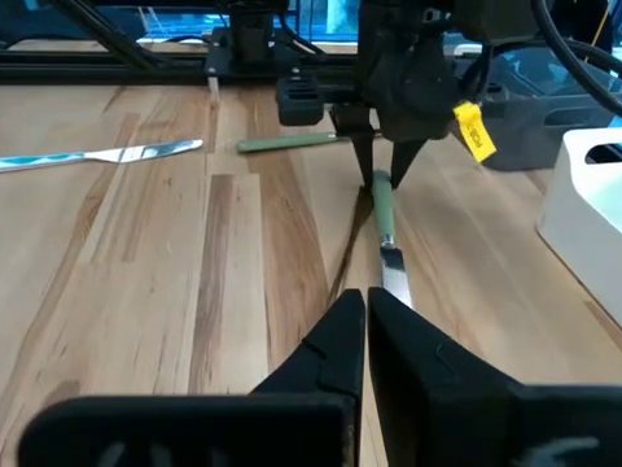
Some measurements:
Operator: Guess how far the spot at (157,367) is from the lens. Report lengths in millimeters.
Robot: 241 millimeters
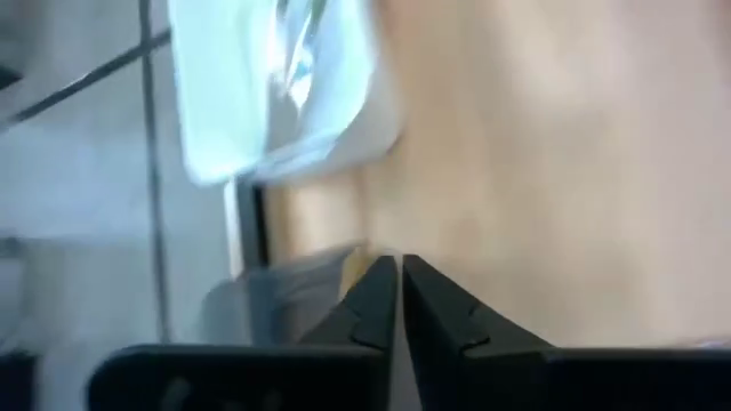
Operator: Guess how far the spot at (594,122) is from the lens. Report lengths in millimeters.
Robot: 218 millimeters
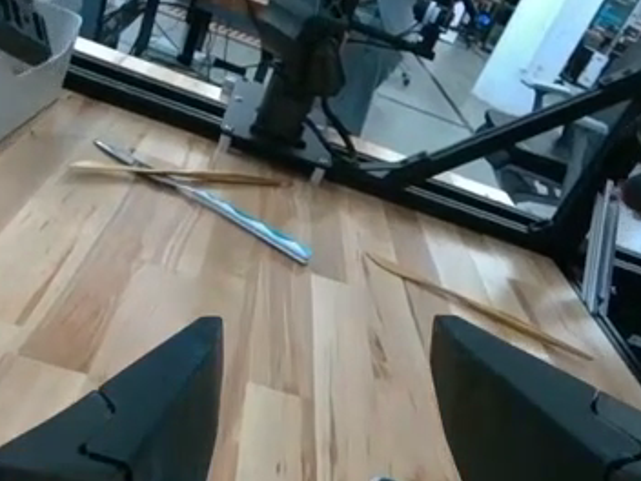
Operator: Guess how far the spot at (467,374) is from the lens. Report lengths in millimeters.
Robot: 91 millimeters
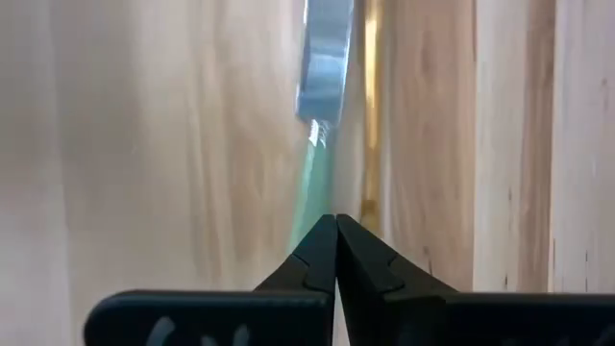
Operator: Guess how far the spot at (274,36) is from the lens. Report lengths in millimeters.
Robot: 127 millimeters
